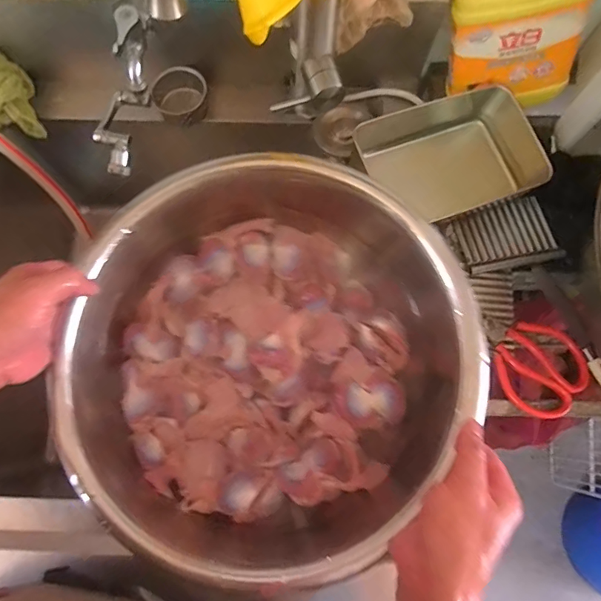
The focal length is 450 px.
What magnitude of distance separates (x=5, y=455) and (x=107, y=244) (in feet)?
1.30

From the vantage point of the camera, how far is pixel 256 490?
1.381 feet

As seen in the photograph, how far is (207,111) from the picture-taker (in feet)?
2.06

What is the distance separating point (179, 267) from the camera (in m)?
0.47

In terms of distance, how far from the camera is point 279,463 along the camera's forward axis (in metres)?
0.44

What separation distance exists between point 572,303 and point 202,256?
46.4 centimetres

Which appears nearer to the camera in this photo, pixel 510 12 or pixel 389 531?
pixel 389 531

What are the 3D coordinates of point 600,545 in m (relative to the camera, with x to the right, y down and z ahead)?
(0.723, 0.592, 1.099)

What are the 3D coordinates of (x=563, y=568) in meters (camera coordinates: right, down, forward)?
(0.756, 0.774, 1.309)

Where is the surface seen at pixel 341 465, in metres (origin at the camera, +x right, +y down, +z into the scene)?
(0.038, 0.158, 0.428)

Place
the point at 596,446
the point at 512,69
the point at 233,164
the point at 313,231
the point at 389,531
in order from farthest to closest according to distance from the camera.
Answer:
1. the point at 596,446
2. the point at 512,69
3. the point at 313,231
4. the point at 233,164
5. the point at 389,531

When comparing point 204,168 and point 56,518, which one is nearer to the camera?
point 204,168

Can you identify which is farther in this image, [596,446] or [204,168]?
[596,446]

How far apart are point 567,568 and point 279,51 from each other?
1532 millimetres

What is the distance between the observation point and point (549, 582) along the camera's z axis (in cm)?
132.9

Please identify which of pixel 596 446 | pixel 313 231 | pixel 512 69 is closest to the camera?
pixel 313 231

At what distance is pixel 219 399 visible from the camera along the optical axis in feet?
1.46

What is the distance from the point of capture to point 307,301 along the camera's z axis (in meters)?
0.47

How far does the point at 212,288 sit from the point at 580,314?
1.494 ft

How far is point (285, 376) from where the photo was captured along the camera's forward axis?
44.1cm

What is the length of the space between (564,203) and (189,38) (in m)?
0.54

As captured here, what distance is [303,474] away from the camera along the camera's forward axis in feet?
1.40

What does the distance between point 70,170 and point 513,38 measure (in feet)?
2.48
